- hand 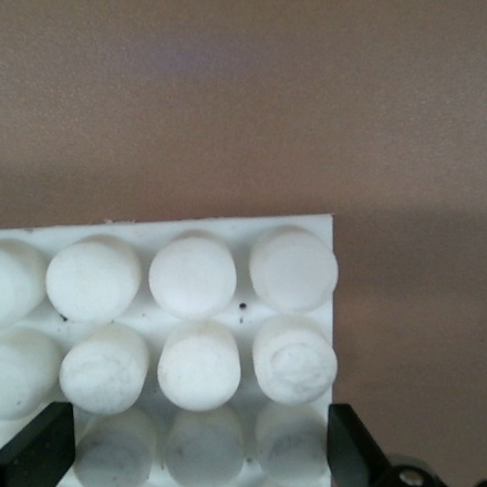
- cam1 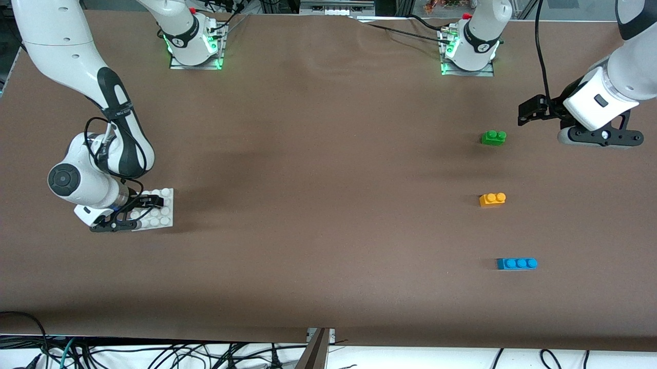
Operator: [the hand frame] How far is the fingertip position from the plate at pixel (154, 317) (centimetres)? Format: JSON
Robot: {"value_cm": 4}
